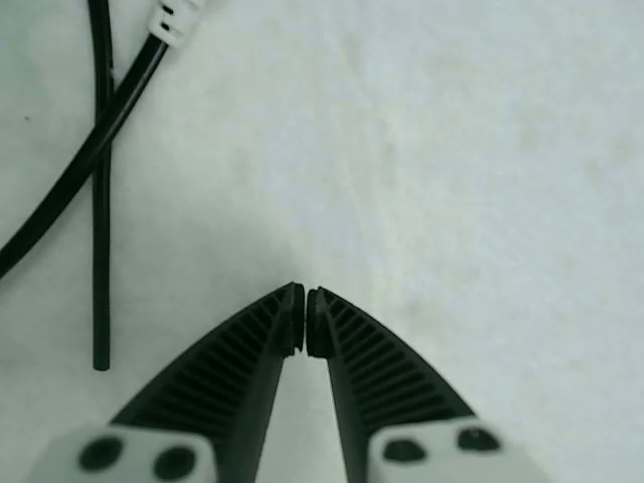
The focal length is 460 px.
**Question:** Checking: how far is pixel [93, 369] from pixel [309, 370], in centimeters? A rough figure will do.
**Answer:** Close to 7cm.

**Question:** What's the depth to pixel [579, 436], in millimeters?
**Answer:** About 149mm.

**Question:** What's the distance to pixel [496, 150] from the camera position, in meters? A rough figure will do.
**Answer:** The camera is 0.13m from pixel [496, 150].

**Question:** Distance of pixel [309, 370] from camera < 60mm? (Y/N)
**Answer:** N

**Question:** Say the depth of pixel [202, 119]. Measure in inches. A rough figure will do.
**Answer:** 5in from the camera.

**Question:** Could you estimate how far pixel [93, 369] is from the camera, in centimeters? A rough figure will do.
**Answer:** Maybe 14cm.

